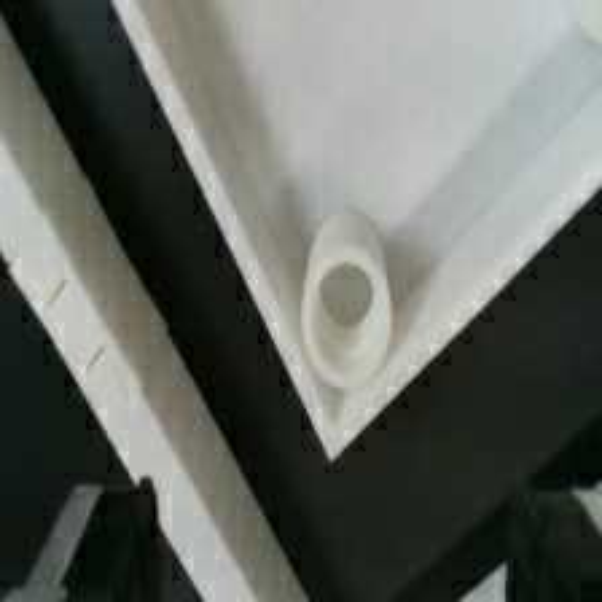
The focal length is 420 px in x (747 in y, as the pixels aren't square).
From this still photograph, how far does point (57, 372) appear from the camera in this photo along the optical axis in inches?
7.82

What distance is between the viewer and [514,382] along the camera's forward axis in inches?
7.19

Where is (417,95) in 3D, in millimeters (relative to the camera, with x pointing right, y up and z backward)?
(43, 43, -164)

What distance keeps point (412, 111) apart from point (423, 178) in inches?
0.63

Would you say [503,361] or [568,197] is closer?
[568,197]

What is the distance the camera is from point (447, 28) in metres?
0.157

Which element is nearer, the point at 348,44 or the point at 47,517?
the point at 348,44

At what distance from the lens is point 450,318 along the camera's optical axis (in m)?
0.148

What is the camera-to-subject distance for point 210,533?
0.589 feet

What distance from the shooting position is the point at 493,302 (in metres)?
0.176

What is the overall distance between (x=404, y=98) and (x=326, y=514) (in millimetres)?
114

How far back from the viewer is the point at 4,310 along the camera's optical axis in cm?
19.3

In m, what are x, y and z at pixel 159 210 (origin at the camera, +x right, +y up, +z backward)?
(-0.061, 0.020, -0.177)

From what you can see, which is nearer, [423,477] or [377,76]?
[377,76]

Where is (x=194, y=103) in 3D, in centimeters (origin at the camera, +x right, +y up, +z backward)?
(-3.9, 3.9, -15.1)

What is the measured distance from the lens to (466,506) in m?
0.198

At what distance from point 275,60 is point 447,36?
0.065 meters

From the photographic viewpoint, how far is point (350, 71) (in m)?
0.163

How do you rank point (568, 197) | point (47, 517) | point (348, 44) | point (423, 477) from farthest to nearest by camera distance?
point (47, 517), point (423, 477), point (348, 44), point (568, 197)

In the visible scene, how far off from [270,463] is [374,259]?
0.082 m

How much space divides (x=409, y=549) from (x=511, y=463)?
5.2 centimetres

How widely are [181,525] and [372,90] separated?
0.127 meters

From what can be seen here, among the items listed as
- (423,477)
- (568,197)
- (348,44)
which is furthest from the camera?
(423,477)
